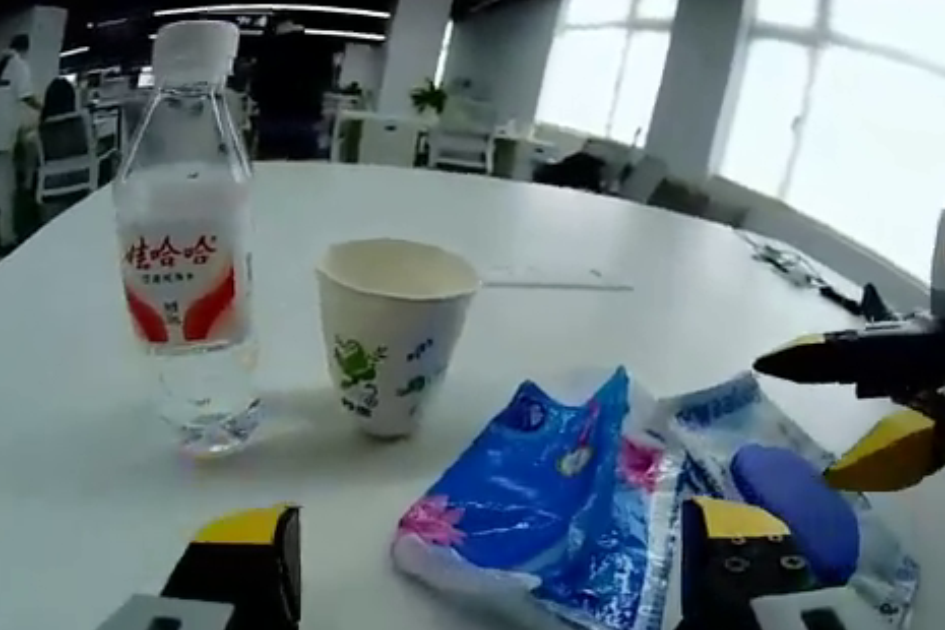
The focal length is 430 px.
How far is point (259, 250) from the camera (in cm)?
36.9
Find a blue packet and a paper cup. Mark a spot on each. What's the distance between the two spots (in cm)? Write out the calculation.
Blue packet: pixel (549, 525), depth: about 14.7 cm
Paper cup: pixel (397, 297), depth: about 15.7 cm
Offset in the image plane: about 10.2 cm
Depth offset = 15.7 - 14.7 = 1.0 cm
Total distance = sqrt(offset in the image plane^2 + depth offset^2) = sqrt(10.2^2 + 1.0^2) = 10.2 cm
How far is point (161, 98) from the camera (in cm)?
9.8
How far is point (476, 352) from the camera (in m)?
0.288
